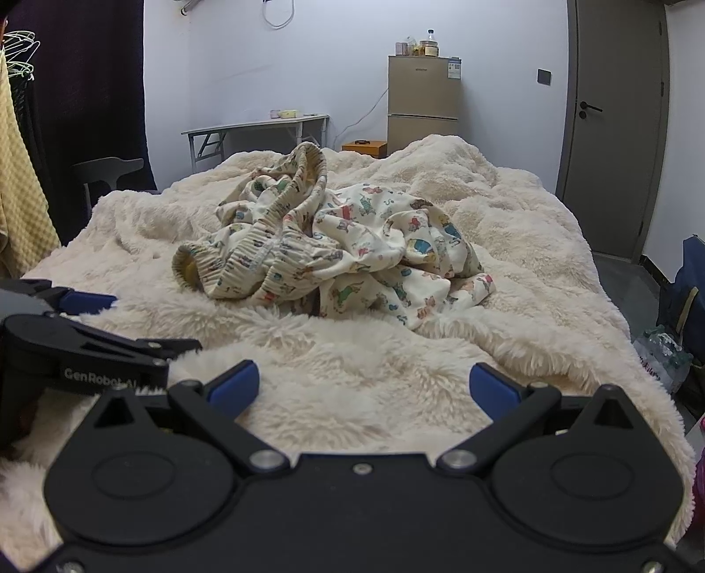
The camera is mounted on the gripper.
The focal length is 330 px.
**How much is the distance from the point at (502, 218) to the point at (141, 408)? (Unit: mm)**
525 mm.

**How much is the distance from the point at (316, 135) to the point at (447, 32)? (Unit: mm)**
1154 mm.

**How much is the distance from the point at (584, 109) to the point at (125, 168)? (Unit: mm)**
2692 mm.

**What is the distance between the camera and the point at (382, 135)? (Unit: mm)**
2042 mm.

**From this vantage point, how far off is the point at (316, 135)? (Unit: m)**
2.086 m.

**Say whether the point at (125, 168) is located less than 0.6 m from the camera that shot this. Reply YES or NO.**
NO.

